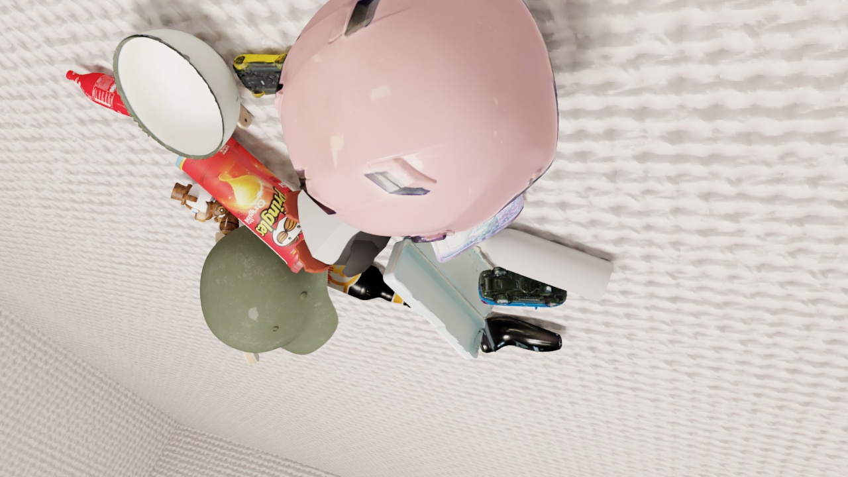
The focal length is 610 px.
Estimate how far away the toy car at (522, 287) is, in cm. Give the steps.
Edges: (478, 286), (566, 292)
True size across the view ~ 11.9 cm
Size in the image = sqrt((566 - 478)**2 + (292 - 286)**2) = 88 px
Distance from the camera = focal length * true size / size in the image = 610 * 11.9 / 88 = 82.5 cm
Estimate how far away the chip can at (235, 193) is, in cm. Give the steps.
Edges: (179, 156), (302, 267)
True size across the view ~ 22.5 cm
Size in the image = sqrt((302 - 179)**2 + (267 - 156)**2) = 166 px
Distance from the camera = focal length * true size / size in the image = 610 * 22.5 / 166 = 82.7 cm
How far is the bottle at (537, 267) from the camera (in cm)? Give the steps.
Edges: (482, 242), (607, 285)
True size across the view ~ 16.8 cm
Size in the image = sqrt((607 - 482)**2 + (285 - 242)**2) = 132 px
Distance from the camera = focal length * true size / size in the image = 610 * 16.8 / 132 = 77.6 cm
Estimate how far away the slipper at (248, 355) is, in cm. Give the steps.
Edges: (217, 231), (253, 364)
True size across the view ~ 25.4 cm
Size in the image = sqrt((253 - 217)**2 + (364 - 231)**2) = 138 px
Distance from the camera = focal length * true size / size in the image = 610 * 25.4 / 138 = 112.3 cm
